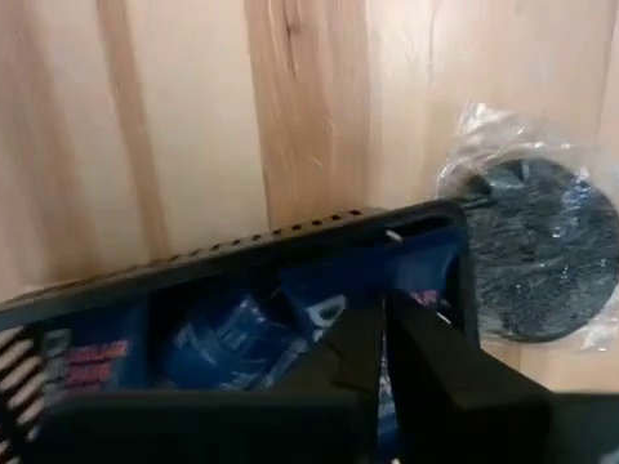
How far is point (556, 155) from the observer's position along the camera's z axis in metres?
0.157

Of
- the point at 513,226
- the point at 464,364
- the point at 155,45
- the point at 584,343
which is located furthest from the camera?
the point at 584,343

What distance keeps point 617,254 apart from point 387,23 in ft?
0.456

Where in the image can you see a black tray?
[227, 258]

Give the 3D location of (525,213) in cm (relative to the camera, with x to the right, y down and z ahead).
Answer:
(8.5, -0.7, 15.8)

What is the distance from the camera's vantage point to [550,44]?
0.470 feet

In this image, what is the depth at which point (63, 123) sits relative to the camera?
0.445 feet

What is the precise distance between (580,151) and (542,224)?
0.108 feet

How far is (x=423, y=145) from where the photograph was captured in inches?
5.90

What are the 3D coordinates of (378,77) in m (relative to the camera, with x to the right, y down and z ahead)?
(0.024, -0.053, 0.141)

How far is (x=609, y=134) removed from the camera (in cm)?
15.7

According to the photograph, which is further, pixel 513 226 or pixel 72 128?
pixel 513 226

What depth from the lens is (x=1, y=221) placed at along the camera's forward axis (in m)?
0.143

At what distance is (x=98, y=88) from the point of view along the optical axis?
0.438 ft

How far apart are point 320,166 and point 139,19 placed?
7.1cm

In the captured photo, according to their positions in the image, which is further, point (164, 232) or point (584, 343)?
point (584, 343)

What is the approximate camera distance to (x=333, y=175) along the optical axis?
15.0 centimetres

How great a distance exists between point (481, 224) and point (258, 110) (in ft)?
0.307
